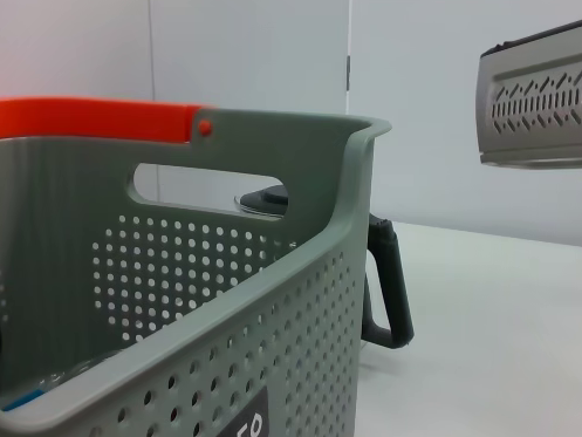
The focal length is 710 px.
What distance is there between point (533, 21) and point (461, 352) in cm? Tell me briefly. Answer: About 43.9 centimeters apart.
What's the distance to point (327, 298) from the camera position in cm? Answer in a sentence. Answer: The camera is 30.5 centimeters from point (327, 298).
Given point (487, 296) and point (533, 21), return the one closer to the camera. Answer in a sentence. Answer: Point (487, 296) is closer to the camera.
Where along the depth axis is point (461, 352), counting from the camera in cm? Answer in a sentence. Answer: Point (461, 352) sits about 54.9 centimeters away.
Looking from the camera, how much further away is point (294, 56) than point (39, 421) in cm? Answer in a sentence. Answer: It's 63.8 centimeters farther away.
